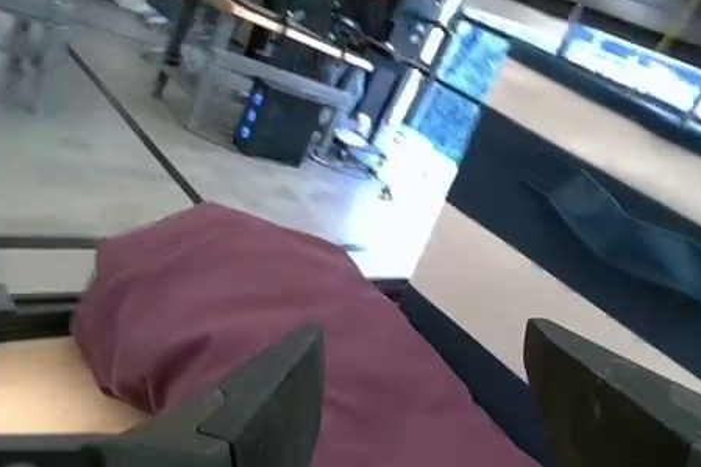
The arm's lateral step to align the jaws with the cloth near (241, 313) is 8 cm to the left.
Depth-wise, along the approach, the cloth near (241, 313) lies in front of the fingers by 13 cm.
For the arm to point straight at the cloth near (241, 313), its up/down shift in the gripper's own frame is 6 cm down.
